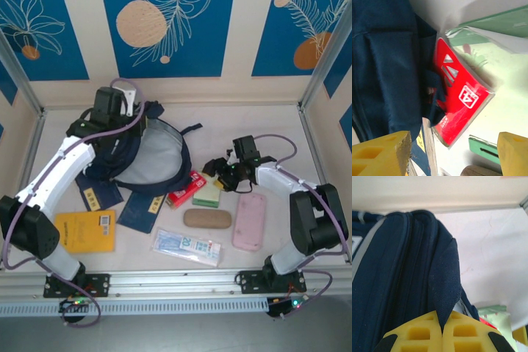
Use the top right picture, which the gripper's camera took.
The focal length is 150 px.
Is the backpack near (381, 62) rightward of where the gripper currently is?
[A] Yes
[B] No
B
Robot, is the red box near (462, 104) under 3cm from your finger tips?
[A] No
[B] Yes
A
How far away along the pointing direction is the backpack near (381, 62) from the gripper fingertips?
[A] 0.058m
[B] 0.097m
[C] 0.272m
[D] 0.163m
A
